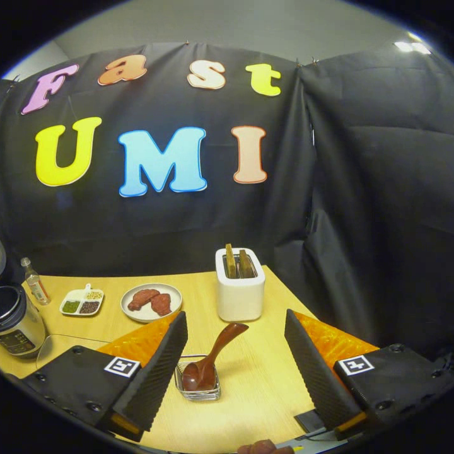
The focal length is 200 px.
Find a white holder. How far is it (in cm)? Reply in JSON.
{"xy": [241, 292], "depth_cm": 47.2}
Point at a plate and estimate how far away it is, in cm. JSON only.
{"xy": [145, 316], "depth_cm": 51.2}
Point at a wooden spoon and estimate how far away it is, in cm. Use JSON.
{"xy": [198, 372], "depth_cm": 26.7}
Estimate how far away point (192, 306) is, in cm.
57.8
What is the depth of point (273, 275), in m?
0.76
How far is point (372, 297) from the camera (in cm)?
69.3
